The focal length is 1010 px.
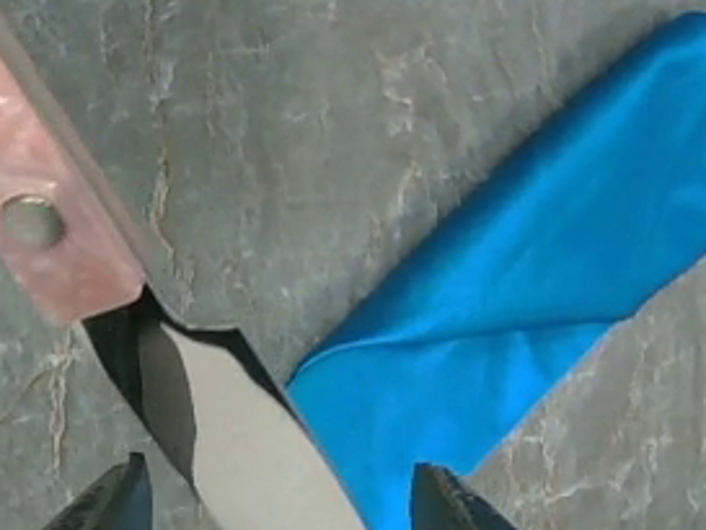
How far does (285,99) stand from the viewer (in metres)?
0.308

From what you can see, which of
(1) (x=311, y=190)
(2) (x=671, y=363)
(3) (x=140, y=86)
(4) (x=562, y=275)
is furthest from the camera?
(2) (x=671, y=363)

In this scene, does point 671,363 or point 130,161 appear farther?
point 671,363

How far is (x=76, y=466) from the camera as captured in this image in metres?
0.300

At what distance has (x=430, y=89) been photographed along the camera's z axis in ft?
1.102

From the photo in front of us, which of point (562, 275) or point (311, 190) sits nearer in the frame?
point (311, 190)

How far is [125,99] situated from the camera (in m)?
0.281

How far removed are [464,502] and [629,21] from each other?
11.30 inches

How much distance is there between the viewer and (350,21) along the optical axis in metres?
0.314

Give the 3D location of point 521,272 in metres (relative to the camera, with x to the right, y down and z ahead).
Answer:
(0.056, 0.003, 0.345)

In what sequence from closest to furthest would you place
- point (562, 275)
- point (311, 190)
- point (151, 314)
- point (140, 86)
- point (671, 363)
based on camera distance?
point (151, 314) < point (140, 86) < point (311, 190) < point (562, 275) < point (671, 363)

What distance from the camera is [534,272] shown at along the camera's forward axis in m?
0.348

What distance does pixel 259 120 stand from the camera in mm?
306

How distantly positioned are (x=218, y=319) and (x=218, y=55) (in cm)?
7.9

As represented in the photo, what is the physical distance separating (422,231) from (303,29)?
0.269ft

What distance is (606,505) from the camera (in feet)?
1.450

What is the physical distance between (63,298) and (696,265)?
0.374 meters

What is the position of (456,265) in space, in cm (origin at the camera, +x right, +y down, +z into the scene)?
(3.4, 0.0, 33.6)

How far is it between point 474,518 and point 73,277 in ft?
0.183

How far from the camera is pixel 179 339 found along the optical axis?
10.7 centimetres

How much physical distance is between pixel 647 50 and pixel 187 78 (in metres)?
0.167

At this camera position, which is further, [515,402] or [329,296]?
[515,402]

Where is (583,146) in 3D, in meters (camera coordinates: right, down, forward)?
(0.077, -0.040, 0.352)
